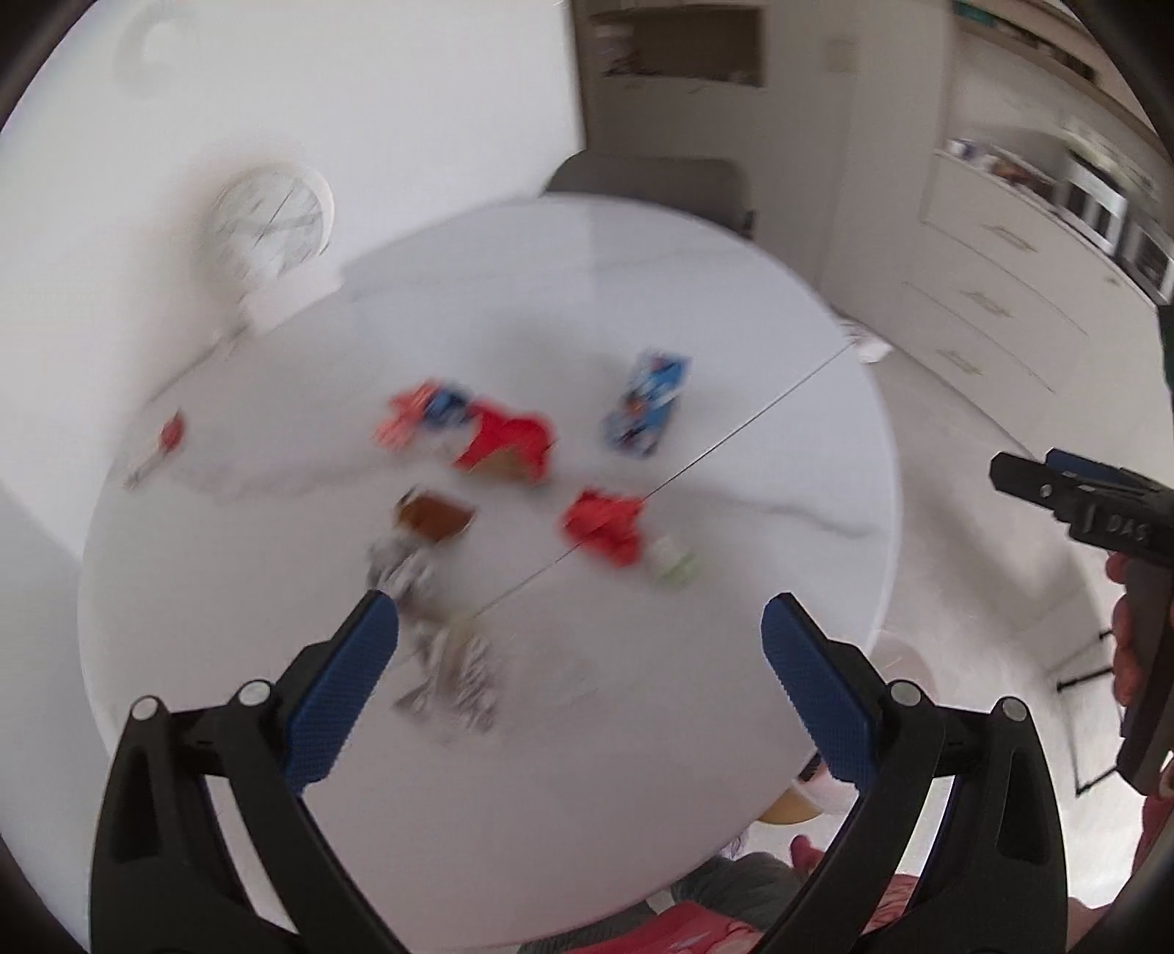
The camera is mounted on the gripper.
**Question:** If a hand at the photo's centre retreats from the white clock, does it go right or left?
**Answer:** right

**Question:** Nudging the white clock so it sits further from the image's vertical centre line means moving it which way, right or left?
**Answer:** left

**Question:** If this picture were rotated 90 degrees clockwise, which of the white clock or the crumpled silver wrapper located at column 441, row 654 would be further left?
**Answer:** the crumpled silver wrapper

